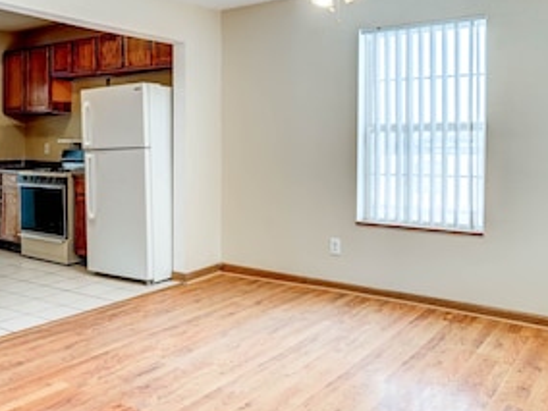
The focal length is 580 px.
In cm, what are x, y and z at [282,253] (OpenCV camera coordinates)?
(4, 39, 502)

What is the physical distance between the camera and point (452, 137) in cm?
428

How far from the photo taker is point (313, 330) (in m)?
3.82

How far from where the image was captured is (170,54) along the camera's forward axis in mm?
5086

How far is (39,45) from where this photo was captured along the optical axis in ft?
19.9

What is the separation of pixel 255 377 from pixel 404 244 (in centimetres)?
189

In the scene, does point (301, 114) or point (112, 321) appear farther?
point (301, 114)

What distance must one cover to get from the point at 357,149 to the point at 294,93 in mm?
706

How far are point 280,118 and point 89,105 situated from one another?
66.0 inches

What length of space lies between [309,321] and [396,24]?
222 centimetres

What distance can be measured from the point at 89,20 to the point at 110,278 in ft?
7.39

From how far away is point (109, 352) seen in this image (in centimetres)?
326

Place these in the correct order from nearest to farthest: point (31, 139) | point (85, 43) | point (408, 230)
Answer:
point (408, 230)
point (85, 43)
point (31, 139)

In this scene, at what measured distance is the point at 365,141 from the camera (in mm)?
4592

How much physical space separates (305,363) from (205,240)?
207 cm

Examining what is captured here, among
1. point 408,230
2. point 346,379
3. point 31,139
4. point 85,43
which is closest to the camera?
point 346,379

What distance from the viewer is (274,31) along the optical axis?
4.85 meters

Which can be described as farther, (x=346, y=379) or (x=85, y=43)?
(x=85, y=43)

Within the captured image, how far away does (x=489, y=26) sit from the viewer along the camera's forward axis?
160 inches

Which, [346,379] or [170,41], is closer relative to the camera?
[346,379]

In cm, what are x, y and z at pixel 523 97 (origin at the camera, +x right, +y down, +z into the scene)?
(157, -72, 404)

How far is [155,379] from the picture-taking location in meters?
2.95

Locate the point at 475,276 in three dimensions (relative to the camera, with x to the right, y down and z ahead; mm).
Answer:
(1328, 465, 4320)
